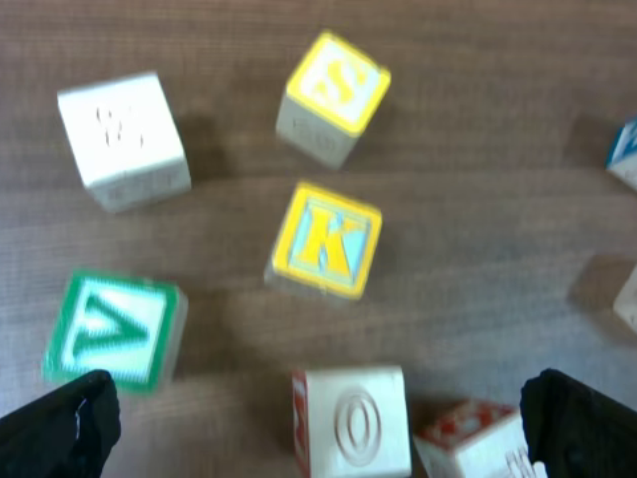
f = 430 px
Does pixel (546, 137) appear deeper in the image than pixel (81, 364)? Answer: Yes
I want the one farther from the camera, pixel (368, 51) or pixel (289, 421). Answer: I think pixel (368, 51).
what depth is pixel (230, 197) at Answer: It's roughly 168 mm from the lens.
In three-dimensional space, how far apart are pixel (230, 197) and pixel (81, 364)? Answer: Around 77 mm, point to point.
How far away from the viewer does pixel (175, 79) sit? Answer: 174 mm.
